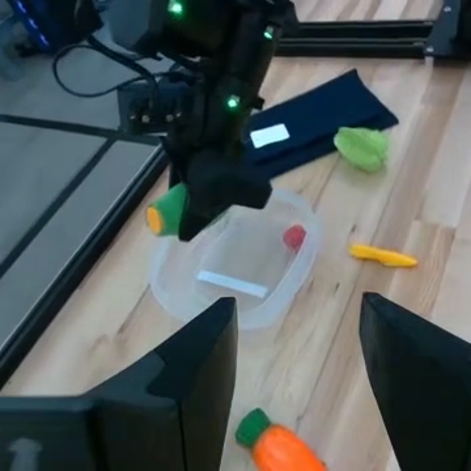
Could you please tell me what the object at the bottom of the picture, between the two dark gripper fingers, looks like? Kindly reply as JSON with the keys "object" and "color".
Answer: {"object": "toy carrot", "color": "orange with a green top"}
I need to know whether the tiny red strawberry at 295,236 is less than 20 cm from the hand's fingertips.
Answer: No
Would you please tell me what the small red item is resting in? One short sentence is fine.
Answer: The small red item is in a clear plastic container.
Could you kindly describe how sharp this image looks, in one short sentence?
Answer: The image is somewhat soft and low in resolution, though the main objects can still be made out.
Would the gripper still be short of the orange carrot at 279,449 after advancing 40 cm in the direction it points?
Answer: No
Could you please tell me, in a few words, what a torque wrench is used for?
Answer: Tightening bolts to a set torque
